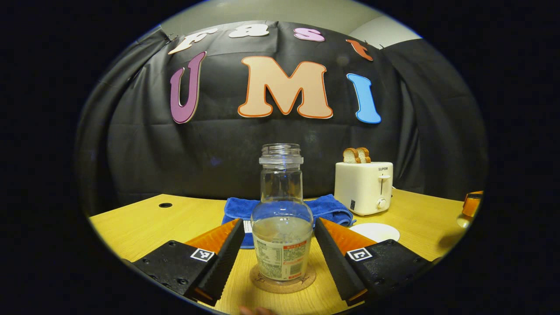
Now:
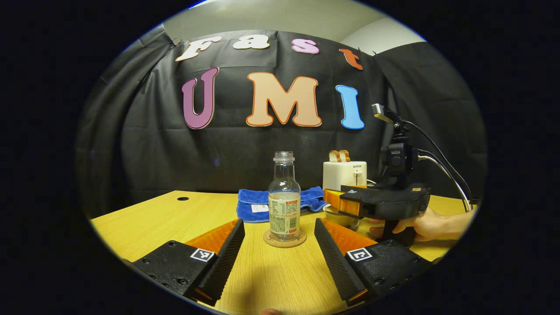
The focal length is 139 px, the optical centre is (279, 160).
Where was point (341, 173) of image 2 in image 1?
[362, 177]
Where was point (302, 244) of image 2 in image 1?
[307, 292]
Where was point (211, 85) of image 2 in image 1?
[197, 70]
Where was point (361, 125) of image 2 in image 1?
[378, 119]
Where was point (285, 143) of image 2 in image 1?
[288, 138]
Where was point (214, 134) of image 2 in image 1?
[201, 128]
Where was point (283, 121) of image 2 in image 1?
[285, 111]
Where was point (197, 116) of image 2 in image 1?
[182, 108]
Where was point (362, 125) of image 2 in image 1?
[379, 119]
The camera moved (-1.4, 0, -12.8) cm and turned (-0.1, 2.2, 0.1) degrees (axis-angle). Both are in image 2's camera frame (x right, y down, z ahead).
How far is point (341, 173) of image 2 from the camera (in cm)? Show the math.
Same point in image 1: (362, 177)
Lens distortion: too large to triangulate
Depth: about 43.9 cm
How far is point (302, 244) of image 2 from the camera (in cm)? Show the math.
Same point in image 1: (307, 292)
Lens distortion: too large to triangulate
Depth: about 21.9 cm
